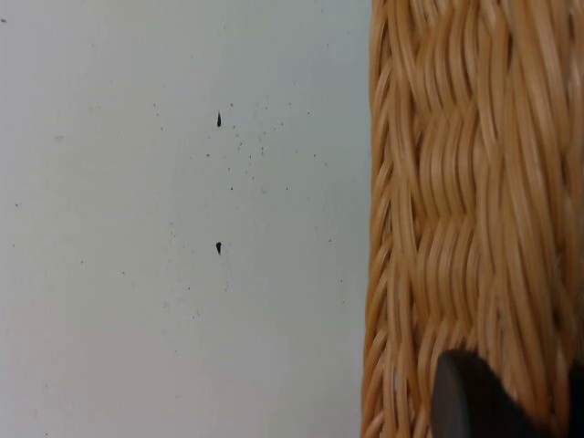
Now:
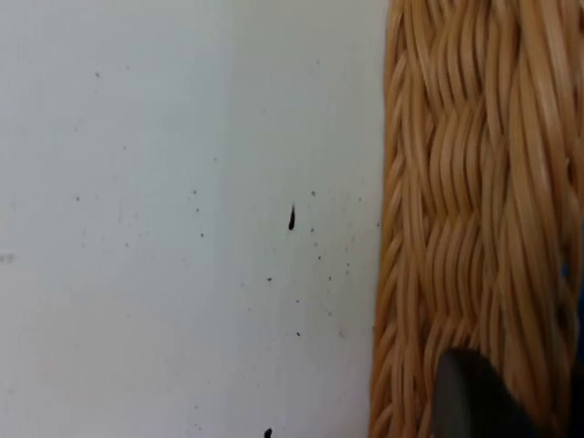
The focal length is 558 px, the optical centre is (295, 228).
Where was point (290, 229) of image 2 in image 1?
[218, 126]
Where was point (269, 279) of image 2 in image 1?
[207, 154]
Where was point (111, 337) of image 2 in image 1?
[119, 183]
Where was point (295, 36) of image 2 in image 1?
[207, 14]
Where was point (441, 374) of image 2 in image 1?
on the gripper
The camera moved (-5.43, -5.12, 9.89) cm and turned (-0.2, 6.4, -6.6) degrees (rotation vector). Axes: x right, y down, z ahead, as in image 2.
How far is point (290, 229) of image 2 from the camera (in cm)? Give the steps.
In image 1: (218, 126)
Lens distortion: small
Corrected for the turn = (218, 126) rotated by (0.2, -6.4, 6.6) degrees = (166, 110)
Disparity in x = 166 - 290 = -124 px
Pixels from centre = 166 - 295 = -129 px
Depth = (focal length · move right - pixels from centre · move ahead) / disparity = (558 · (-5.43) - (-129) · 9.89) / (-124) = (-3029.94 - (-1275.81)) / (-124) = -1754.13 / (-124) = 14.1 cm
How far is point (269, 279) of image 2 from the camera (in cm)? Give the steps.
In image 1: (207, 154)
Lens distortion: small
Corrected for the turn = (207, 154) rotated by (0.2, -6.4, 6.6) degrees = (151, 137)
Disparity in y = 137 - 279 = -142 px
Pixels from centre = 137 - 228 = -91 px
Depth = (focal length · move down - pixels from centre · move ahead) / disparity = (558 · (-5.12) - (-91) · 9.89) / (-142) = (-2856.96 - (-899.99)) / (-142) = -1956.97 / (-142) = 13.8 cm
